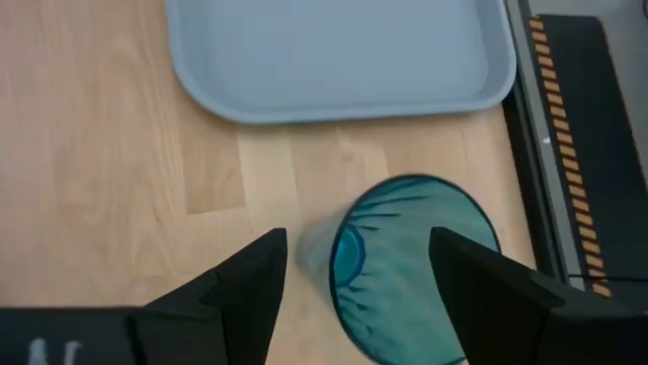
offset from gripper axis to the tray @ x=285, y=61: left: 47 mm / up: 56 mm
